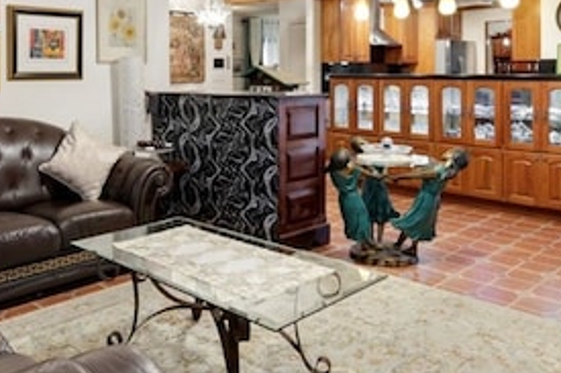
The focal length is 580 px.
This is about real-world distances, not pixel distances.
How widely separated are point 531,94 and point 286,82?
222 cm

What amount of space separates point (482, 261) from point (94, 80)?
3.19 metres

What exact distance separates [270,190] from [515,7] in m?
3.35

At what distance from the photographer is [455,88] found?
588cm

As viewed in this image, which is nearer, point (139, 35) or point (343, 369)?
point (343, 369)

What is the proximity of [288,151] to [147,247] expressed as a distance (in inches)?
67.3

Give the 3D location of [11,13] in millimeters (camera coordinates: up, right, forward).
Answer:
(1257, -1964, 3914)

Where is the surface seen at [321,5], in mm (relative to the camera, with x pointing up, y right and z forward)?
(2540, 551, 7823)

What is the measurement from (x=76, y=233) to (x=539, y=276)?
290 cm

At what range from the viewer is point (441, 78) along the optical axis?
5921 millimetres

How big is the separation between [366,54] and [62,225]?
5.65 meters

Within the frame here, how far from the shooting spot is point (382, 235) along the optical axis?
4471mm

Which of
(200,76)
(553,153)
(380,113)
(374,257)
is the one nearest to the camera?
(374,257)

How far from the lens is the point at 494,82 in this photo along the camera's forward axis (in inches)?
220

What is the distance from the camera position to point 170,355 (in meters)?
2.74

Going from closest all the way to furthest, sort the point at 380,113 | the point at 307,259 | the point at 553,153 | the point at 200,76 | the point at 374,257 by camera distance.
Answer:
the point at 307,259 → the point at 374,257 → the point at 553,153 → the point at 380,113 → the point at 200,76

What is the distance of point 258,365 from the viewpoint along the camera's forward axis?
2.68 meters

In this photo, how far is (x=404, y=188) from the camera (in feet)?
21.4

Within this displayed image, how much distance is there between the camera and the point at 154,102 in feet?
15.9

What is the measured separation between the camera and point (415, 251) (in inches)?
169

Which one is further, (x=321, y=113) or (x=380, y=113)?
(x=380, y=113)

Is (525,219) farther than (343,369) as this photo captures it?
Yes

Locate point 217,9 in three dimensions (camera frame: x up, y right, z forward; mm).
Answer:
(2377, -855, 7405)
